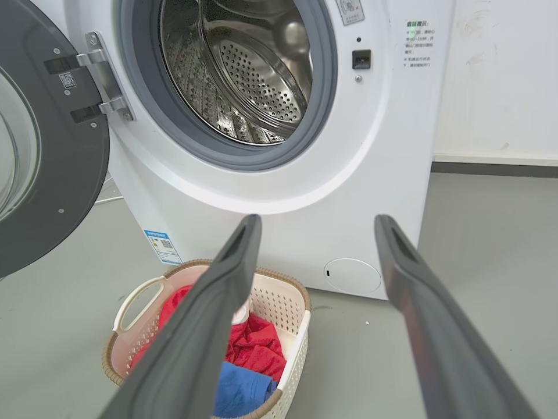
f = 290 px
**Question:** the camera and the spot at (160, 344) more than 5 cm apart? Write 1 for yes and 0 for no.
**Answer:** 1

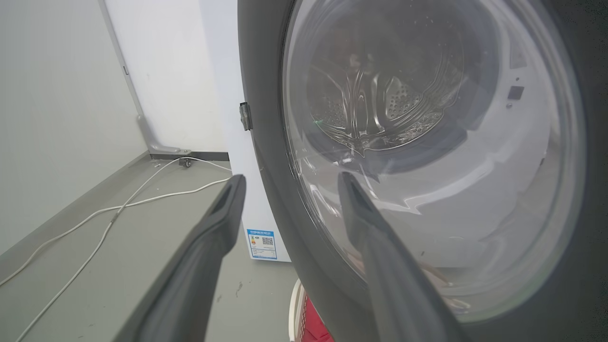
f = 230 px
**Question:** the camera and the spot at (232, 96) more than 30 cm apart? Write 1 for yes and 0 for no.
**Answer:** 1

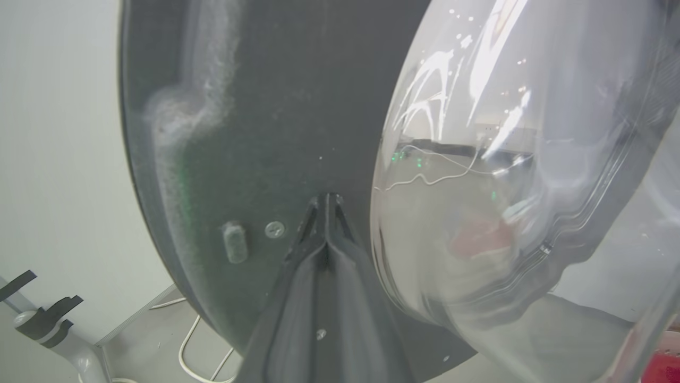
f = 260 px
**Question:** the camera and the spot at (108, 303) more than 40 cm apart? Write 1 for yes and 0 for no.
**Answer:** 1

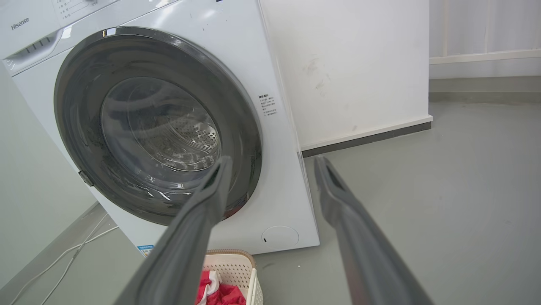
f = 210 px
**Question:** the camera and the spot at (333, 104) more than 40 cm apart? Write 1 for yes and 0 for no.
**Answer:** 1

